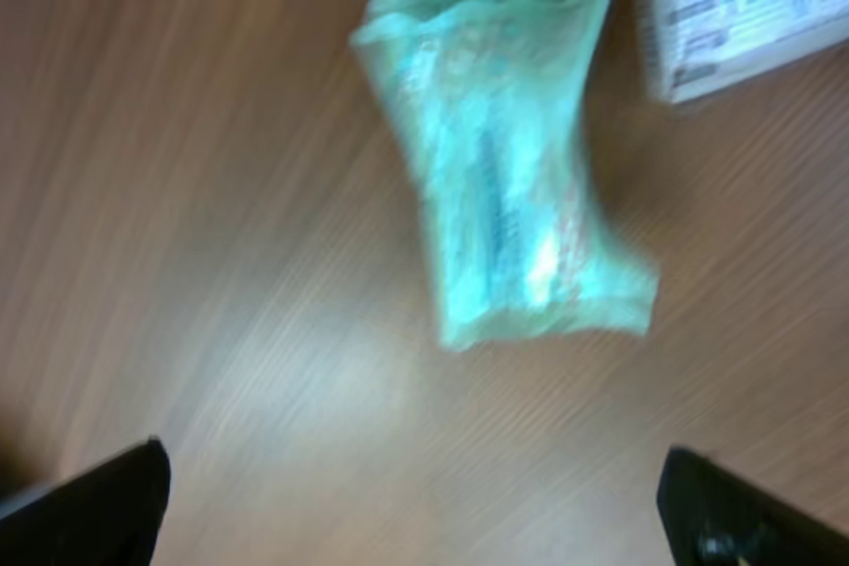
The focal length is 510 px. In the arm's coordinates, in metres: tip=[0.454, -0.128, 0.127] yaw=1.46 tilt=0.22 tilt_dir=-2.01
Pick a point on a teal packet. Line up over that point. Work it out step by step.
Teal packet: at (475, 63)
Where the gripper would land: (474, 277)
Error right in the picture: about -0.002 m
Error up in the picture: about 0.074 m
Picture right, in the arm's axes = (cos(yaw), sin(yaw)) = (cos(1.46), sin(1.46)) = (0.111, 0.994)
Picture up, in the arm's axes = (-sin(yaw), cos(yaw)) = (-0.994, 0.111)
Move = error right * picture right + error up * picture up = -0.002 * (0.111, 0.994) + 0.074 * (-0.994, 0.111) = (-0.074, 0.006) m
Goal = tip + move = (0.454, -0.128) + (-0.074, 0.006) = (0.380, -0.122) m
Distance to move = sqrt((-0.074)^2 + 0.006^2) = 0.074 m
Lined up already (within 0.02 m)? 0.074 >= 0.02, so no
